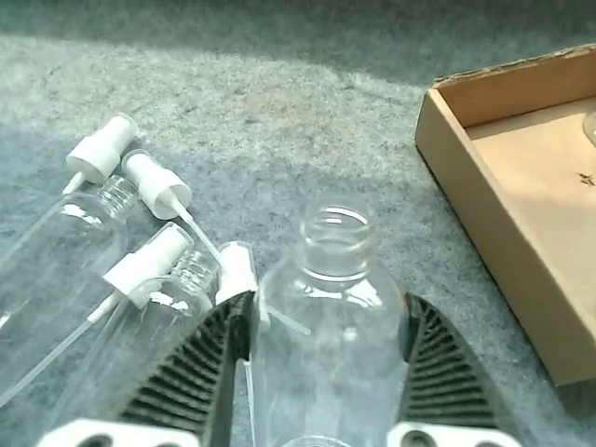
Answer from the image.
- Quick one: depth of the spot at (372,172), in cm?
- 24.7 cm
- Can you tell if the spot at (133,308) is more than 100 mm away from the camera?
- Yes
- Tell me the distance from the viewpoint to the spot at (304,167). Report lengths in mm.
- 249 mm
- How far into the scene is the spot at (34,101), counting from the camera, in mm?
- 275 mm
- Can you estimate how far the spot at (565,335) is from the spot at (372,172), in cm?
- 12.6 cm
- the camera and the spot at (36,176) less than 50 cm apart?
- Yes
